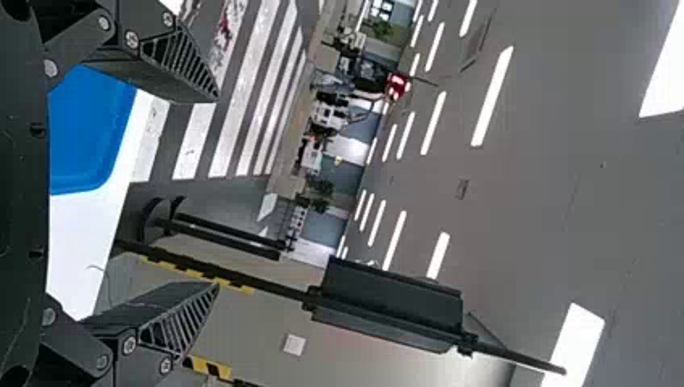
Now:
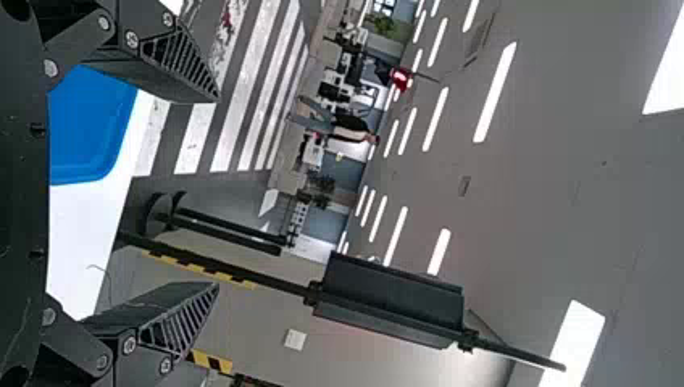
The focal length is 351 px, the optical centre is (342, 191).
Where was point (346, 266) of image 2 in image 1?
[345, 271]
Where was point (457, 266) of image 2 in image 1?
[456, 269]
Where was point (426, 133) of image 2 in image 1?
[424, 136]
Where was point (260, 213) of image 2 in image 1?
[259, 218]
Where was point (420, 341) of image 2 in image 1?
[419, 345]
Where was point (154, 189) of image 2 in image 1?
[152, 194]
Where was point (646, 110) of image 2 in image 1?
[642, 113]
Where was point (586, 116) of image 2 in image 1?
[583, 120]
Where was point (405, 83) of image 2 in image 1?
[403, 87]
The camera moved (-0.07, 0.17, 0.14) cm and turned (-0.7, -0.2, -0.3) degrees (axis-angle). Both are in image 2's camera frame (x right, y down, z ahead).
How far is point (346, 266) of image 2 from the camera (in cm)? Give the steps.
Same point in image 1: (345, 271)
Lens distortion: small
With the camera's turn undone = (345, 271) rotated by (0.7, 0.2, 0.3) degrees = (346, 267)
Disparity in y = 267 - 266 = 1 px, too small to triangulate
Depth ≈ 162.3 cm
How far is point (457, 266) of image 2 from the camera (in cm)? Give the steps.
Same point in image 1: (456, 269)
Lens distortion: small
With the camera's turn undone = (456, 269) rotated by (0.7, 0.2, 0.3) degrees = (457, 265)
Disparity in y = 265 - 266 = -1 px, too small to triangulate
Depth ≈ 352.1 cm
